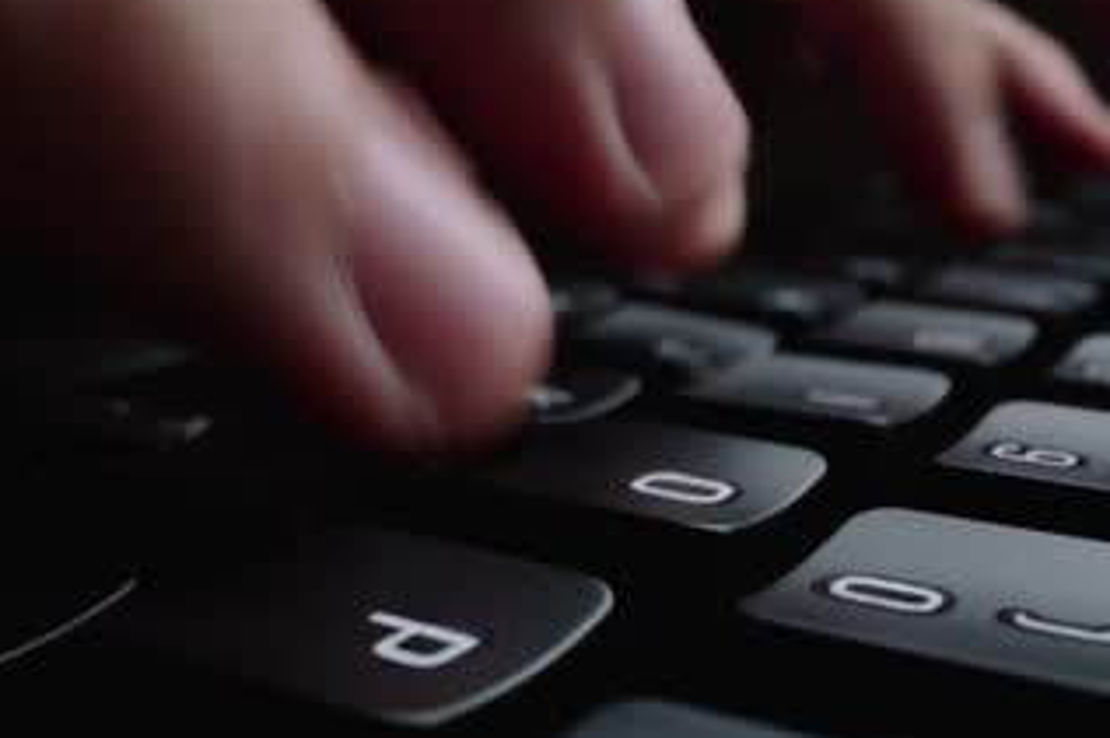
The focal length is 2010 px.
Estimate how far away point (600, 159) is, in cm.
7.9
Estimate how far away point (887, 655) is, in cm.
6.3
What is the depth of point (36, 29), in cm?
5.8
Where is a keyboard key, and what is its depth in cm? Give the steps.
Position in the image: (379, 624)
Endpoints: (127, 624), (597, 624)
Size in the image = 597 - 127 = 470 px
Real size ≈ 1.5 cm
Distance = focal length * real size / size in the image = 2010 * 1.5 / 470 = 6.4 cm
